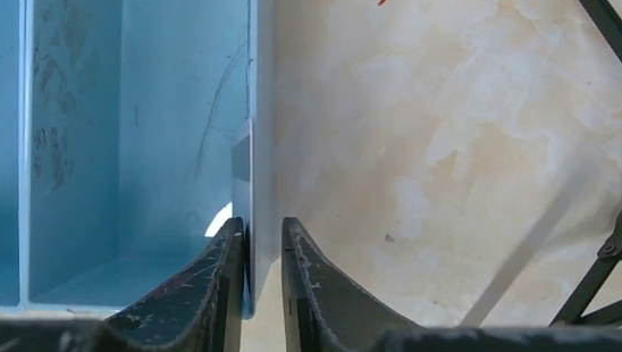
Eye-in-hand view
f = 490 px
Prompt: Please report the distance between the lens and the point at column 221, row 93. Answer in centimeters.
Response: approximately 21.2cm

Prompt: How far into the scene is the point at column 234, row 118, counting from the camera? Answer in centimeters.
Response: approximately 21.3cm

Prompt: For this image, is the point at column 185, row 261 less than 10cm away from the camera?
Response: no

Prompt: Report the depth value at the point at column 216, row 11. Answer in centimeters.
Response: approximately 21.1cm

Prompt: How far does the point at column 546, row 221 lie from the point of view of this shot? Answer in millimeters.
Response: approximately 211mm

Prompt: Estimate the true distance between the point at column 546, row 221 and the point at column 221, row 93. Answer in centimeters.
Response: approximately 14.7cm

